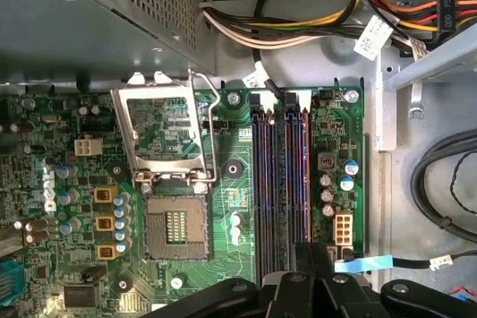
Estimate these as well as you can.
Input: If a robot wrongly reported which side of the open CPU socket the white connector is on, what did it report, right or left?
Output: left
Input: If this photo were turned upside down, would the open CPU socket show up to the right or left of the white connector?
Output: right
